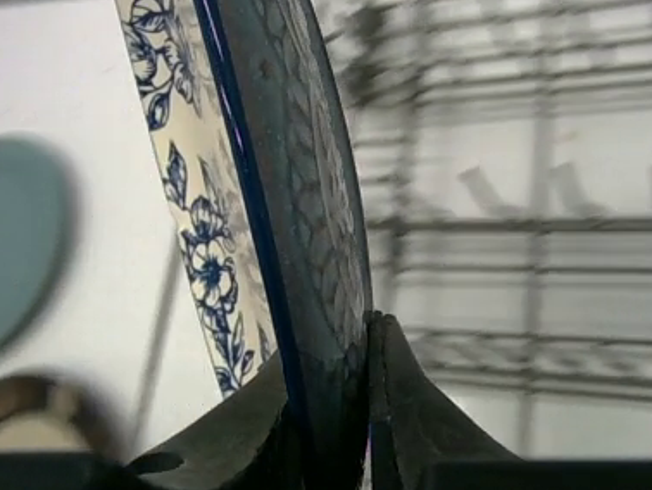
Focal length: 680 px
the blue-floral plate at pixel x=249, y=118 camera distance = 9 cm
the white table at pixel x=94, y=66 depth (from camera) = 67 cm
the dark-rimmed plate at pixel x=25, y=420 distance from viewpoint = 54 cm
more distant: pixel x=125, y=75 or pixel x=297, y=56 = pixel x=125, y=75
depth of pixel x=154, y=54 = 17 cm
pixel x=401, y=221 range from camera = 45 cm
